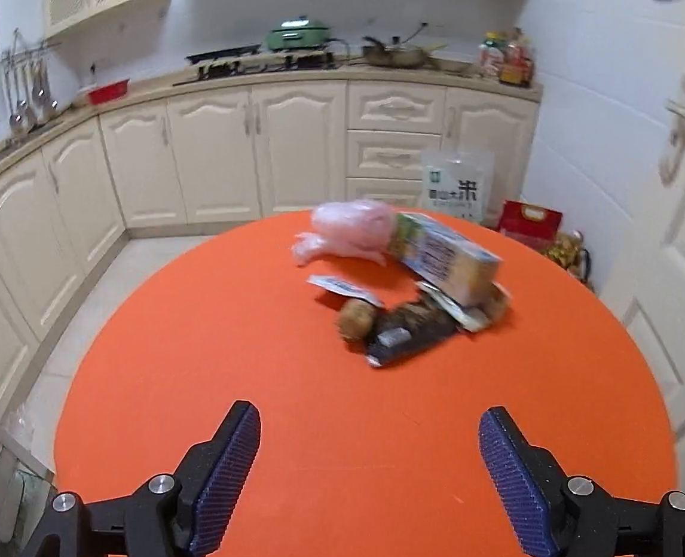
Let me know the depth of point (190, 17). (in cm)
172.2cm
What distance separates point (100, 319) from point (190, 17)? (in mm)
1766mm
